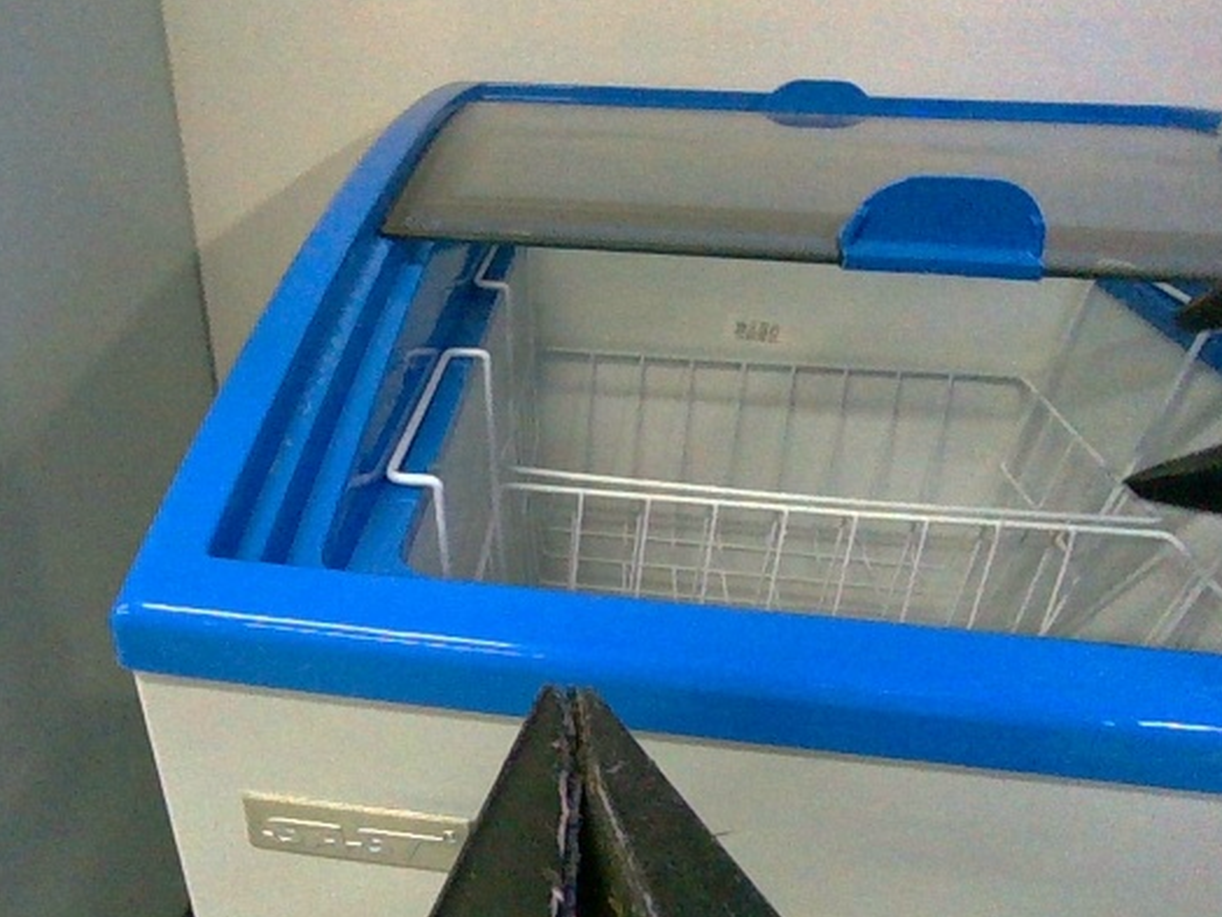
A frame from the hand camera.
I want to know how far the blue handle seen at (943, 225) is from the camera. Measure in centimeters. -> 37.6 centimeters.
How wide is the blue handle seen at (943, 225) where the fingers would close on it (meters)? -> 0.038 meters.
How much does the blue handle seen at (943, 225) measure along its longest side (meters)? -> 0.076 meters.
